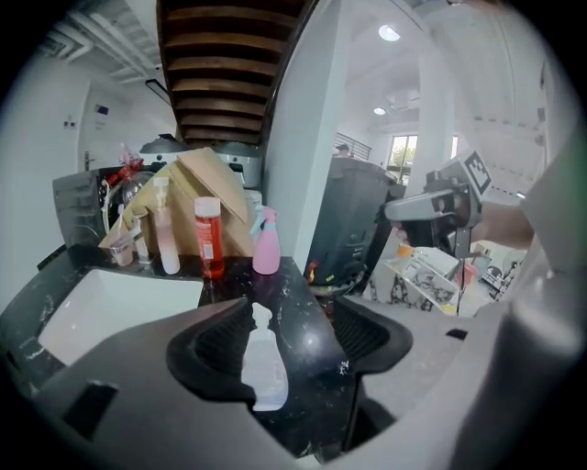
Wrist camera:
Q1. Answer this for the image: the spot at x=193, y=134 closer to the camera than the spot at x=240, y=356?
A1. no

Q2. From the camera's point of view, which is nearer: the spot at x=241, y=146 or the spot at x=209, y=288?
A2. The spot at x=209, y=288 sits closer.

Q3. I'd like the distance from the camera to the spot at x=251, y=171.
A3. About 1276 mm.

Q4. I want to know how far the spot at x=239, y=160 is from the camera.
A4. Maybe 1179 mm.

